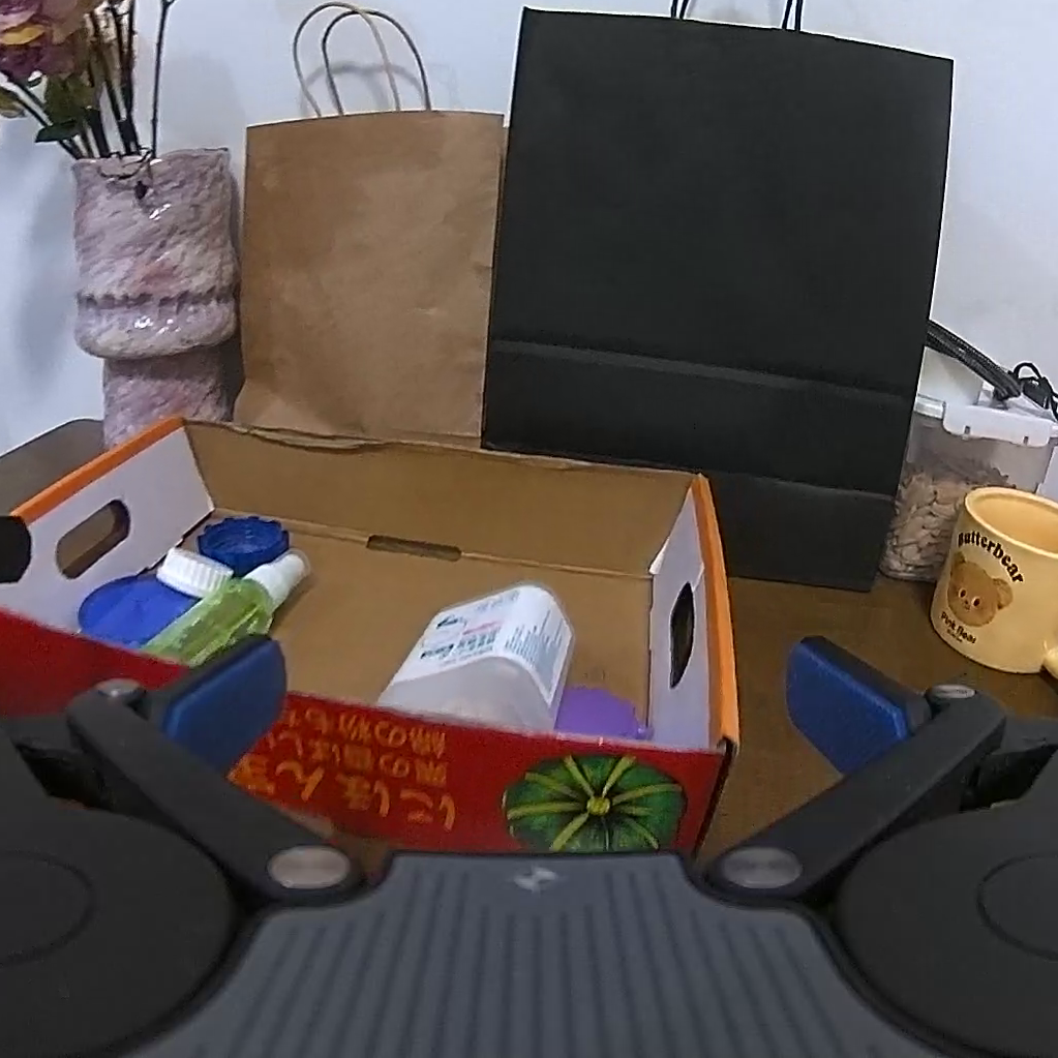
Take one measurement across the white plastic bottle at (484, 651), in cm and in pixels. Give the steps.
Physical size ≈ 6.3 cm
Edges: (418, 639), (568, 666)
Apparent size = √((568 − 418)² + (666 − 639)²) = 152 px
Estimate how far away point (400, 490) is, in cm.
45.8
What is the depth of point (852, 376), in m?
0.417
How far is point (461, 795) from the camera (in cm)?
23.8
